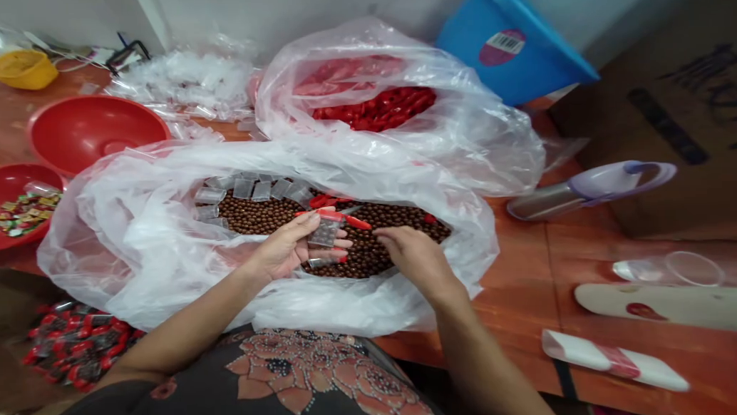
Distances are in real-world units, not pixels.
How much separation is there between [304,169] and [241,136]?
295 mm

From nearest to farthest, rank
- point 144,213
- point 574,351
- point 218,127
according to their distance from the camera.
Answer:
point 144,213, point 574,351, point 218,127

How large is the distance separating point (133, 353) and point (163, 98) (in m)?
0.779

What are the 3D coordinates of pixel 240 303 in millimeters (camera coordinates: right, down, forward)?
(-150, 155, 226)

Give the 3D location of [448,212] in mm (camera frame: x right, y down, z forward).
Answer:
(106, 13, 393)

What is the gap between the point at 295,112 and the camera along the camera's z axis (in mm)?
426

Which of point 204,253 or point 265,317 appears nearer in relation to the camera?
point 265,317

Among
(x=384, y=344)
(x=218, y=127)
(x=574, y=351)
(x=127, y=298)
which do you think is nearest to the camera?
(x=127, y=298)

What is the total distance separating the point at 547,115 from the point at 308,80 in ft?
2.040

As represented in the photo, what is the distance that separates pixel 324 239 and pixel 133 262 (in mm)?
344

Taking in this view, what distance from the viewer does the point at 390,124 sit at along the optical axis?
60.4 cm

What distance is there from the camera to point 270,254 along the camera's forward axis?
0.771ft

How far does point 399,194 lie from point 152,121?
0.558 metres

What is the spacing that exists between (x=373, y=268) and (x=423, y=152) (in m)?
0.291

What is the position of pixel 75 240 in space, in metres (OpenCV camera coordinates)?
(-0.478, 0.067, 0.226)

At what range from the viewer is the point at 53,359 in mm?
280

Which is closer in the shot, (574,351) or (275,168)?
(275,168)

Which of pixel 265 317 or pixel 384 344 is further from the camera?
pixel 384 344

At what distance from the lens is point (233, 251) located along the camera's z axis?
1.120ft

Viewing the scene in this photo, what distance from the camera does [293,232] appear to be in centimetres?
25.7

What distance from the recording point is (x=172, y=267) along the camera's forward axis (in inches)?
9.93

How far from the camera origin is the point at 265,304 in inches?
10.94

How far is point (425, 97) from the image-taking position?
60.0 cm
